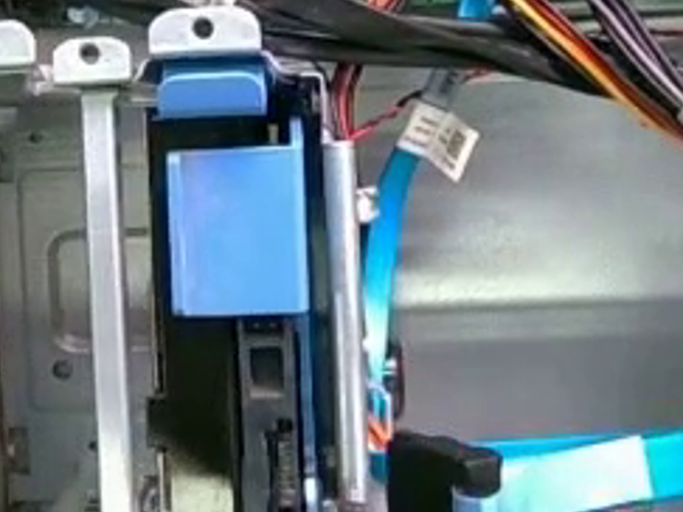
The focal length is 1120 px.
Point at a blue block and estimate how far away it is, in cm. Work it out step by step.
Position in the image: (237, 201)
Opposite edges: (233, 150), (242, 316)
Size in pixels = sqrt((242 - 233)^2 + (316 - 150)^2) = 166 px
Actual size ≈ 2.6 cm
Depth = focal length * actual size / size in pixels = 1120 * 2.6 / 166 = 17.5 cm
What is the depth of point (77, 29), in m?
0.319
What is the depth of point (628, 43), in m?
0.254
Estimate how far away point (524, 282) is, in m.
0.326
